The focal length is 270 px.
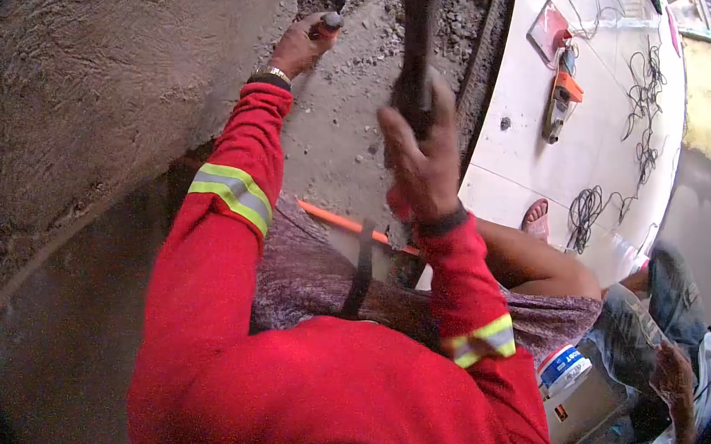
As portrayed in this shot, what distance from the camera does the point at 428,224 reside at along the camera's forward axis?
0.269m

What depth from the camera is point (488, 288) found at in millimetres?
282

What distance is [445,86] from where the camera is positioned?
20.7 cm

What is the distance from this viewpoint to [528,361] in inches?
9.55

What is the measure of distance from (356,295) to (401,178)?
0.211 m

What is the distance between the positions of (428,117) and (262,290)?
341 mm

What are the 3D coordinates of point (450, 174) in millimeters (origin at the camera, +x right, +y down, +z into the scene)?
(92, -45, 246)

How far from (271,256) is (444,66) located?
587 mm

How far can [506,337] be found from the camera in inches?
10.44

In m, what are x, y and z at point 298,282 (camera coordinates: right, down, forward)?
(-0.085, 0.092, 0.392)

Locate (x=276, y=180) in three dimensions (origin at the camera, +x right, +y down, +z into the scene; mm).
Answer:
(-111, -58, 363)

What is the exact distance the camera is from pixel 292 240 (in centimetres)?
39.2

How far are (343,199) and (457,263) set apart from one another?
42.4 centimetres

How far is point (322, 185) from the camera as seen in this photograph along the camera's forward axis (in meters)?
0.640

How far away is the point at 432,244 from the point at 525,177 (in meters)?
0.581

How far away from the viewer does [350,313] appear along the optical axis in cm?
39.8

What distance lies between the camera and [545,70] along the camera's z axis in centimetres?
53.3
